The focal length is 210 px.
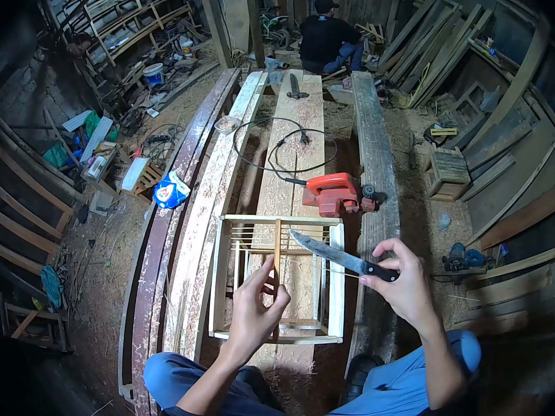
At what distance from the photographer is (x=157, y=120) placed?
6.608 feet

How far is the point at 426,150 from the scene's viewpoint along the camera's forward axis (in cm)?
137.5

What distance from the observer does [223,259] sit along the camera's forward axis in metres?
0.357

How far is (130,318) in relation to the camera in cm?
61.9

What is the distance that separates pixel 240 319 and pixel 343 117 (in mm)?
1772

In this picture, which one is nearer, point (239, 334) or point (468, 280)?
point (239, 334)

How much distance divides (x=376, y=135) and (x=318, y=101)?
36.0 cm

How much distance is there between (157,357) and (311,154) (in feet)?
2.806

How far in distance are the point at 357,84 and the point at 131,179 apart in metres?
1.687

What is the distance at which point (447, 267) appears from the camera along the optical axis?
3.322 feet

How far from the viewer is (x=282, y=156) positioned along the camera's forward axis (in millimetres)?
853

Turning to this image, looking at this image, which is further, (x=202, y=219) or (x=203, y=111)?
(x=203, y=111)

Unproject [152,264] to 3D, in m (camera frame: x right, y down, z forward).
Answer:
(-0.480, 0.213, 0.698)

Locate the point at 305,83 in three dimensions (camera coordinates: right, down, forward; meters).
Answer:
(0.160, -0.740, 1.103)

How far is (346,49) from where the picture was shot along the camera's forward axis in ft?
5.042

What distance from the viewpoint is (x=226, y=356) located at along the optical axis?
242mm

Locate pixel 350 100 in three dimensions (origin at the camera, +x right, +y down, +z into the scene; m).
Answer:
(0.456, -0.680, 1.160)

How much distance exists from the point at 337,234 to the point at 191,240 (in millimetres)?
561

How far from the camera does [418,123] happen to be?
5.048 feet

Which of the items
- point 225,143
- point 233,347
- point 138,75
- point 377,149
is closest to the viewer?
point 233,347

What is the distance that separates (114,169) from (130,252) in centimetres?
105.0

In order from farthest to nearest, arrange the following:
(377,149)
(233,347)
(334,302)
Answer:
(377,149), (334,302), (233,347)
